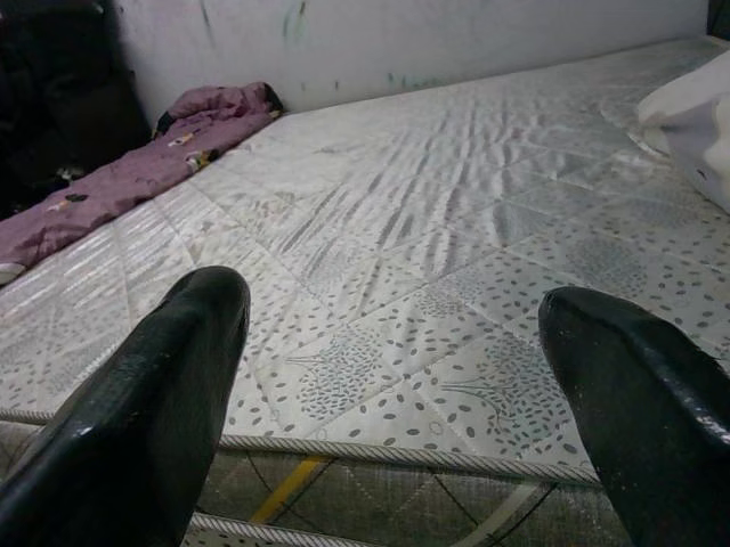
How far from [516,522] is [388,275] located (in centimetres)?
28.4

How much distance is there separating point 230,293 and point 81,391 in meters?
0.034

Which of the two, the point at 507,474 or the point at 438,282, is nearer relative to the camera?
the point at 507,474

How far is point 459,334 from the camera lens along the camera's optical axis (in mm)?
397

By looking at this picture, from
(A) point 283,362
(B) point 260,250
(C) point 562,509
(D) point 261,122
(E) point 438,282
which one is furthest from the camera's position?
(D) point 261,122

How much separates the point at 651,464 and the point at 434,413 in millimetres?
274

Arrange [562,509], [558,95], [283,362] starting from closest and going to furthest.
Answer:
[562,509] < [283,362] < [558,95]

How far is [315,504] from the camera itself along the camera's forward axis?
325 mm

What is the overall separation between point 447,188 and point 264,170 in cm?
49.4

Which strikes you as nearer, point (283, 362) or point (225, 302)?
point (225, 302)

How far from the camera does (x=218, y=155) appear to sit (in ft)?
4.232

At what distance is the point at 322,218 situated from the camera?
2.308 ft

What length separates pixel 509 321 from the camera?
397 mm

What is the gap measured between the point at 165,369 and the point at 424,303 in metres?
0.392

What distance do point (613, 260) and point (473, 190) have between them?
0.258 m

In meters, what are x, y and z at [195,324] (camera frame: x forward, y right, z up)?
(0.074, -0.027, -0.008)

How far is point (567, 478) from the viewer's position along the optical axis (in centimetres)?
26.8

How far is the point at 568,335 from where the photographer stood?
9.1cm

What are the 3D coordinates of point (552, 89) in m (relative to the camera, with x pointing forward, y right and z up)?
(1.089, 0.444, 0.431)

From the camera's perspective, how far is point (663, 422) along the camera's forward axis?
6.4cm

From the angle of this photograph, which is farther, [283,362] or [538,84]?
[538,84]

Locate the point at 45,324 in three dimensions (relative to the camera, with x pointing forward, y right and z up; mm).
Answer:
(621, -428, -71)

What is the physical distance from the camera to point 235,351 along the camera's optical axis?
9.6cm
